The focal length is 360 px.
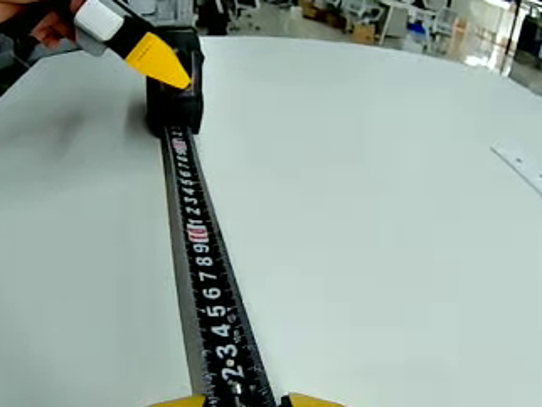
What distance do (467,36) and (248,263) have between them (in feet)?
19.07

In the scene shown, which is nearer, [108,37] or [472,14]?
[108,37]

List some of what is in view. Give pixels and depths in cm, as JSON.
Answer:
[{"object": "case", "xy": [177, 111], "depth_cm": 26.6}, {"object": "blade", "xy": [204, 280], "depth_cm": 15.6}]

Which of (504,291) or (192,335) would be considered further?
(504,291)

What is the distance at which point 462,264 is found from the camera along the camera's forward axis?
201mm

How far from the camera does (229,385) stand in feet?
0.37

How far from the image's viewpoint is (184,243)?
6.81 inches

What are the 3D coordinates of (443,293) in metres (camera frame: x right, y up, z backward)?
(0.099, -0.050, -0.181)

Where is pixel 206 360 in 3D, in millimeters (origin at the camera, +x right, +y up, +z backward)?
(-23, -58, -120)

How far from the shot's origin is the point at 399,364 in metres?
0.14

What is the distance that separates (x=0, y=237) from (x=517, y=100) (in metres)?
0.84

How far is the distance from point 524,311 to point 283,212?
169mm

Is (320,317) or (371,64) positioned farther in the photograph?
(371,64)

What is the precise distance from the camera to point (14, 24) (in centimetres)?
20.2

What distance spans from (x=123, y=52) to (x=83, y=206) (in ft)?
0.37

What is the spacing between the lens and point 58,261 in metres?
0.17

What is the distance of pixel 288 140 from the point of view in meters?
0.29

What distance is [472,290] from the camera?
0.18 m
